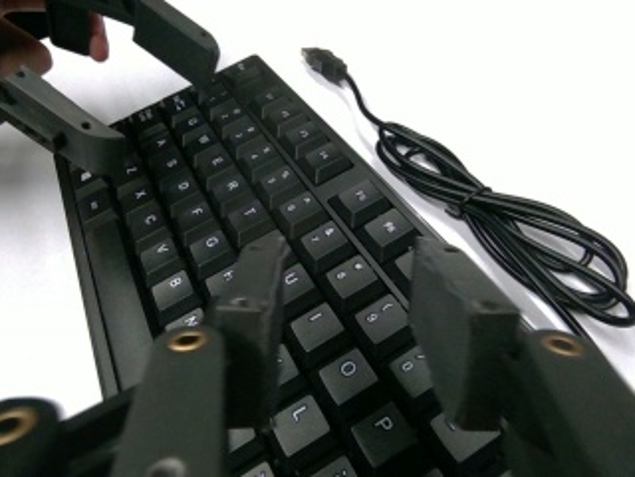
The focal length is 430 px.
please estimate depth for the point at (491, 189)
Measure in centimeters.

17.5 centimeters.

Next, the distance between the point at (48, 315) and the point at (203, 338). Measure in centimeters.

15.4 centimeters.

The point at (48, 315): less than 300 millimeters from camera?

Yes.

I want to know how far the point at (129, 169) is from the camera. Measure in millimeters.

207 millimeters.

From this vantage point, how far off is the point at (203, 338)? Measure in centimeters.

6.6 centimeters.

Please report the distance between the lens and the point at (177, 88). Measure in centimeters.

27.2 centimeters.

